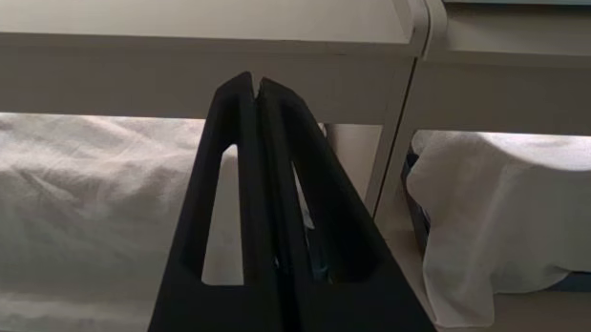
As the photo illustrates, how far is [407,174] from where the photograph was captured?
1039 millimetres

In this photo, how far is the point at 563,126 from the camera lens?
0.660 metres

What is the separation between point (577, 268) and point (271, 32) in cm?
64.3

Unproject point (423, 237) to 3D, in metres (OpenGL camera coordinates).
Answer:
(0.197, -0.111, -1.039)

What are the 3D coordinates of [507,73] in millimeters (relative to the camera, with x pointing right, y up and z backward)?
(193, 86, -608)

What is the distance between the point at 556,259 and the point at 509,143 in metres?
0.197

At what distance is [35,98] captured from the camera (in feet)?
1.929

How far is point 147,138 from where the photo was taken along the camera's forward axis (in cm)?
87.9

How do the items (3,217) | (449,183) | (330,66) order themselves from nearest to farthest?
1. (330,66)
2. (3,217)
3. (449,183)

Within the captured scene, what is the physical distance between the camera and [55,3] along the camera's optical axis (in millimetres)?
578

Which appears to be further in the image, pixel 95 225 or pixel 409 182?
pixel 409 182

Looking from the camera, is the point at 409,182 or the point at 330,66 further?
the point at 409,182

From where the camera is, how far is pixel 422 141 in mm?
980

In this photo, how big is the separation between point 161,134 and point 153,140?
0.015 meters

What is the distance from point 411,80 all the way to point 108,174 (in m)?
0.450

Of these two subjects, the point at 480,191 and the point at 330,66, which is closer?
the point at 330,66

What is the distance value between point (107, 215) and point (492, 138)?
53.7 cm

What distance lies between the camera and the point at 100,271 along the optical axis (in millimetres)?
897

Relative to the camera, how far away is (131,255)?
88.8 cm

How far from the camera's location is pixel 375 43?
575mm

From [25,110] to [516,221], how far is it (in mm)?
664

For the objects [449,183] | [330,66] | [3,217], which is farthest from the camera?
[449,183]

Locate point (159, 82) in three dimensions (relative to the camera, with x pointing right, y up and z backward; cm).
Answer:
(-13.0, 8.0, -58.5)
